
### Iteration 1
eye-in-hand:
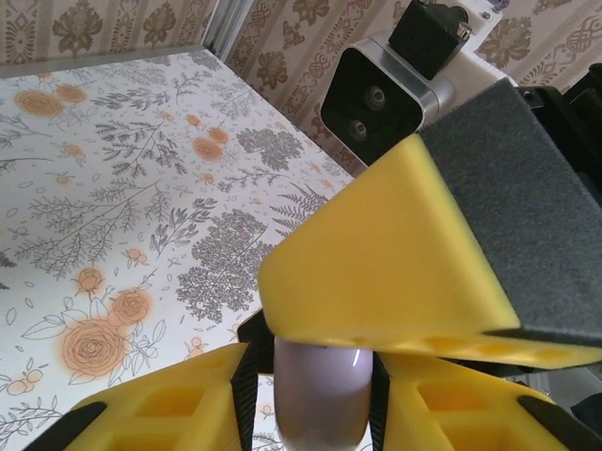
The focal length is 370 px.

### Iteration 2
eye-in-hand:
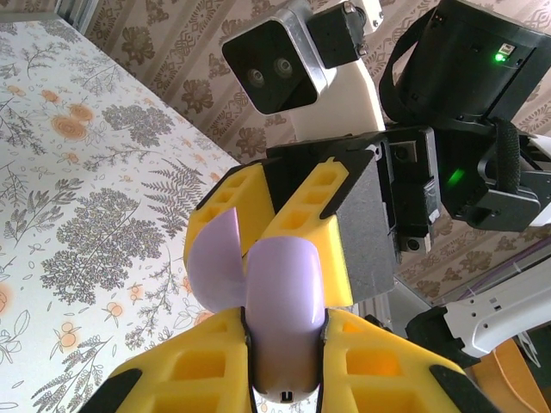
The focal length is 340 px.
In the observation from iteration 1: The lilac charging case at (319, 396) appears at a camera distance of 7.7 cm.

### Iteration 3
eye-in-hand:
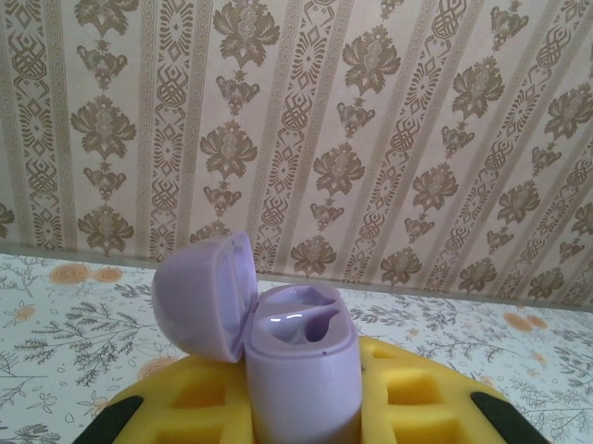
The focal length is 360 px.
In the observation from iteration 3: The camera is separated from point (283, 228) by 50.3 cm.
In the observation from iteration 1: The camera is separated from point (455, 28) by 12.5 cm.

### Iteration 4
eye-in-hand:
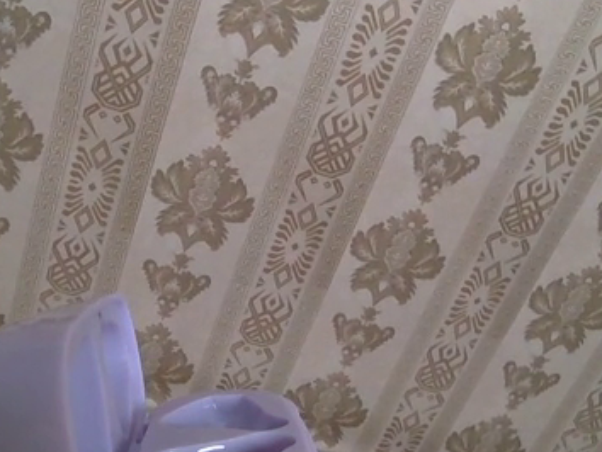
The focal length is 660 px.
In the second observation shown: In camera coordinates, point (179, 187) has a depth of 49.0 cm.
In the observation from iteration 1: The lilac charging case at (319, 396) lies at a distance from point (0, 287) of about 28.7 cm.
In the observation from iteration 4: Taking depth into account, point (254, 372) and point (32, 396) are 44.2 cm apart.
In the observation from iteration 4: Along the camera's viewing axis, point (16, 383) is 6.1 cm out.
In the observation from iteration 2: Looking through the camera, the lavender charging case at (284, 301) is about 7.6 cm away.
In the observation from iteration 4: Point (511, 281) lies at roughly 49.2 cm from the camera.
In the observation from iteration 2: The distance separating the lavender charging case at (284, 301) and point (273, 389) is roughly 2.1 cm.
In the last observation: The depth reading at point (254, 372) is 49.3 cm.
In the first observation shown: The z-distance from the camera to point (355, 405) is 7.9 cm.
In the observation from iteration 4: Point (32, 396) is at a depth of 6.1 cm.
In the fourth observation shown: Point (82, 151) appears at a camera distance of 41.5 cm.
